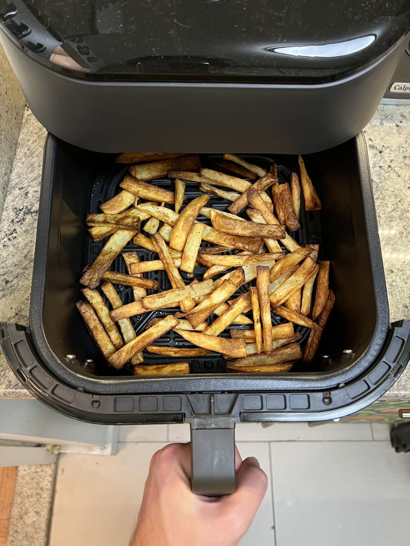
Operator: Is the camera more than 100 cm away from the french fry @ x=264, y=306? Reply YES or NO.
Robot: NO
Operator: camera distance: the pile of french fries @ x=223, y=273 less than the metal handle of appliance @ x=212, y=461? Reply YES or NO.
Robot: NO
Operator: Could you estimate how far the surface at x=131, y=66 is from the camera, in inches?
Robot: 15 in
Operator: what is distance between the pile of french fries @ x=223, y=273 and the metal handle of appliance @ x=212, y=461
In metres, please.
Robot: 0.18 m
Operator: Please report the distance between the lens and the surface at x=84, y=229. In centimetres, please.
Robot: 52 cm
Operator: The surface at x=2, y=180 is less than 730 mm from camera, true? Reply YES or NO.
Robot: YES
